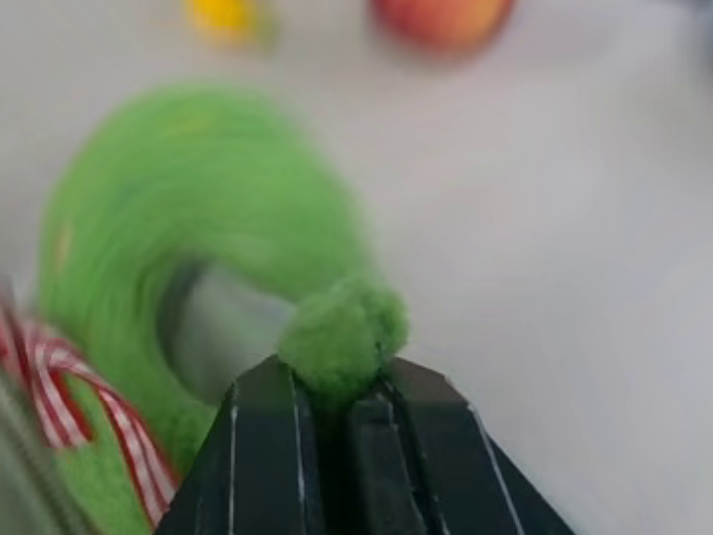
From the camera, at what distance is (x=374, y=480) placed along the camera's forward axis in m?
0.069

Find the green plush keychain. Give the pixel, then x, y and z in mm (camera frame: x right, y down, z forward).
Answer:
(198,257), at (-25, -2, 120)

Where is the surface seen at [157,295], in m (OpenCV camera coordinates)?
(-0.031, 0.004, 0.118)

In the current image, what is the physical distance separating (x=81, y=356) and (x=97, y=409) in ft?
0.035

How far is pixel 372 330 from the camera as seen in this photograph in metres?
0.094

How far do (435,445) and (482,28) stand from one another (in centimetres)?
40.9

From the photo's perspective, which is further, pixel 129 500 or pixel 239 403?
pixel 129 500

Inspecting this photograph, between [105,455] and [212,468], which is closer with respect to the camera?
[212,468]

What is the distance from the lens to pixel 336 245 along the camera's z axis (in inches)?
4.63

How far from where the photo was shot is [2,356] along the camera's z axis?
11.9 cm

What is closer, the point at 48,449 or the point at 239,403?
the point at 239,403

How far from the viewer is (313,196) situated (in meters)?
0.121

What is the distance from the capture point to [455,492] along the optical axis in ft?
0.218

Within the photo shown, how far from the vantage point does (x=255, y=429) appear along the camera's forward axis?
73mm

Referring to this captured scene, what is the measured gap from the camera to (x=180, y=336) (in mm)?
116

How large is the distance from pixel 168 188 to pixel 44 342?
0.031 metres

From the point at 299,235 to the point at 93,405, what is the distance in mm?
39

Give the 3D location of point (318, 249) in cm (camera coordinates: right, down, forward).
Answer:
(-0.6, -0.3, 11.7)
